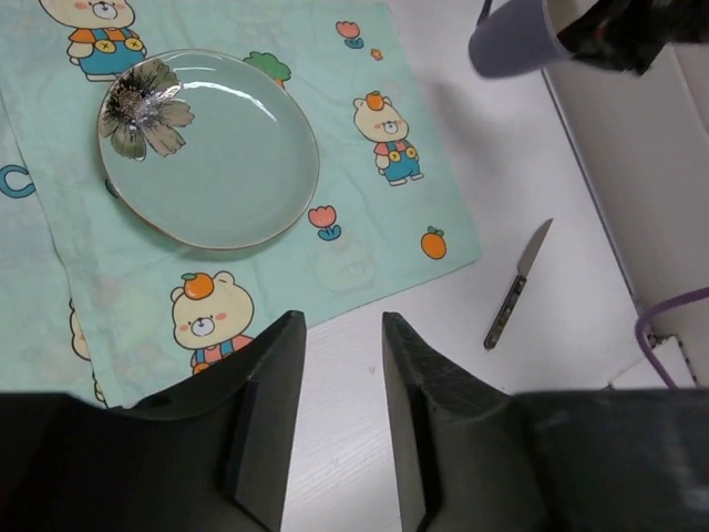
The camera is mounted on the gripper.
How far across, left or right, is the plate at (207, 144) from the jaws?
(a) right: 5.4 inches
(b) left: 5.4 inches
(b) left: 5.4 inches

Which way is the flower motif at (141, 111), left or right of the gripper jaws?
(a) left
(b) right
(a) left

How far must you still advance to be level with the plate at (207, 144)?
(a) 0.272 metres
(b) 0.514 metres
(a) 0.272 metres

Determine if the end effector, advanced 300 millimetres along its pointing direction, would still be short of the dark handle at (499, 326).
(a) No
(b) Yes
(a) No

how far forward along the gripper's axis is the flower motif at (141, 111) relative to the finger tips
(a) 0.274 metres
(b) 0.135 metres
(a) 0.274 metres

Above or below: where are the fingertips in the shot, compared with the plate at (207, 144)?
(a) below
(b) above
(a) below

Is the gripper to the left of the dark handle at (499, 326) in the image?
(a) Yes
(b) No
(a) Yes

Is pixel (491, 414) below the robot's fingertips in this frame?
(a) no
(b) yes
(b) yes

